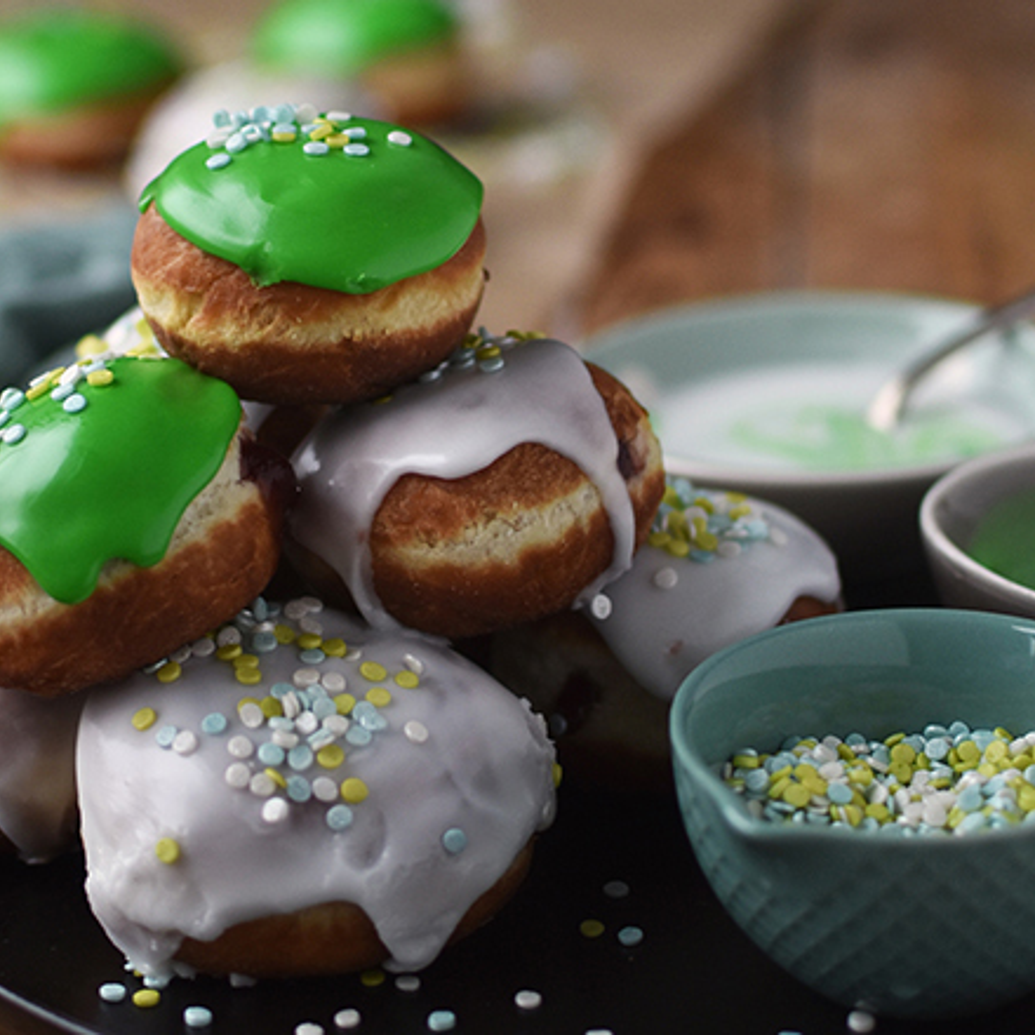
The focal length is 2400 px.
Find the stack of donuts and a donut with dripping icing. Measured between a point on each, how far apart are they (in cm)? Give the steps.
Stack of donuts: at (264, 572), depth ~ 39.4 cm
Donut with dripping icing: at (304, 798), depth ~ 37.4 cm
Gap across the image ~ 3.6 cm
Depth gap = 39.4 - 37.4 = 2.0 cm
Straight-line distance = sqrt(gap across the image**2 + depth gap**2) = sqrt(3.6**2 + 2.0**2) = 4.1 cm
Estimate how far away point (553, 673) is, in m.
0.42
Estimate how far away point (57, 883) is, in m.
0.40
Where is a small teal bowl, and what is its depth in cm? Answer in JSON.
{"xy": [927, 883], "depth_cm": 34.9}
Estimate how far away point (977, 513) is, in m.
0.47
